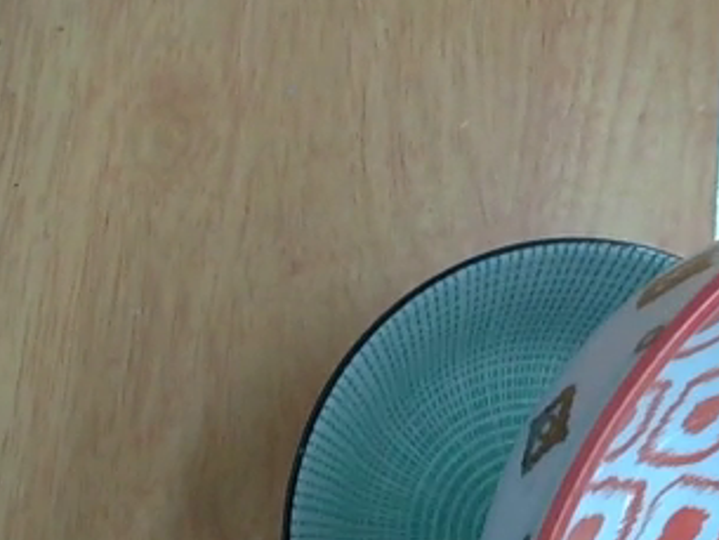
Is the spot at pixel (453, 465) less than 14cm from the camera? no
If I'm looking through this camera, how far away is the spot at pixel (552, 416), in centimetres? 9.8cm
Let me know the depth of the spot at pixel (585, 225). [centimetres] 23.6cm
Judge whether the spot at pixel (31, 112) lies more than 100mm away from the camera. yes
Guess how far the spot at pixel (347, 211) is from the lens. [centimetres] 23.0cm
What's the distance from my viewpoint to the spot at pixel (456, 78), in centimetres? 24.1cm
